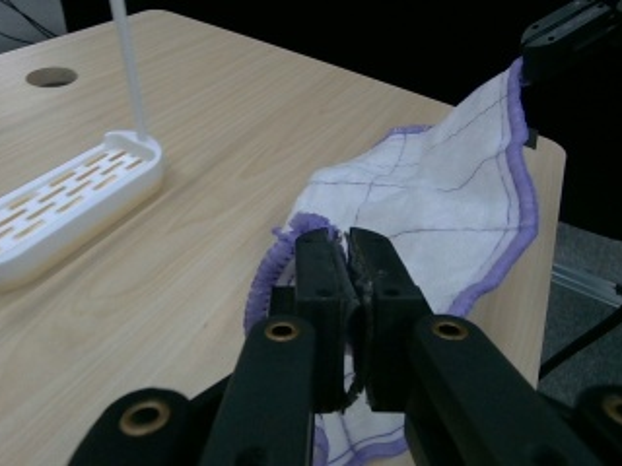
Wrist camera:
Prompt: What is the depth value of pixel (x=30, y=259)?
Response: Approximately 25.0 cm

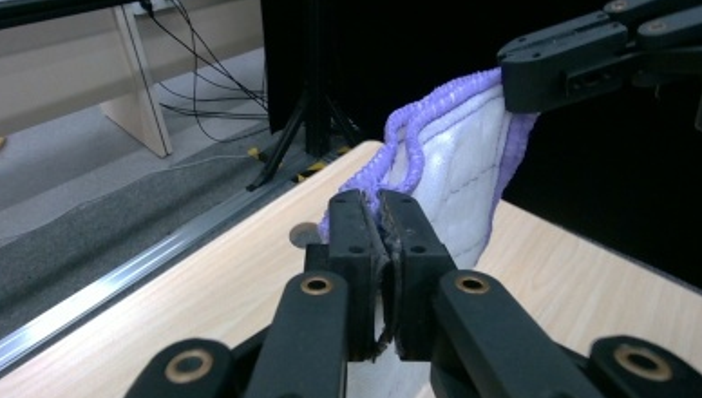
Prompt: What is the depth value of pixel (x=540, y=263)?
Response: Approximately 51.3 cm

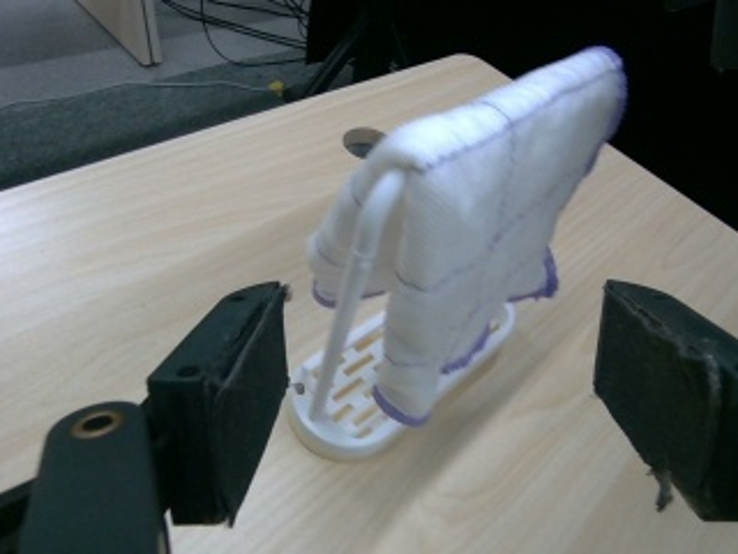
Prompt: What is the depth value of pixel (x=199, y=481)?
Response: Approximately 6.5 cm

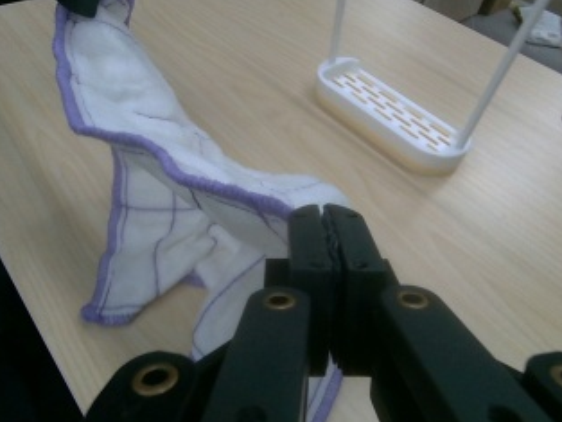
Prompt: What is the depth value of pixel (x=105, y=149)?
Response: Approximately 32.9 cm

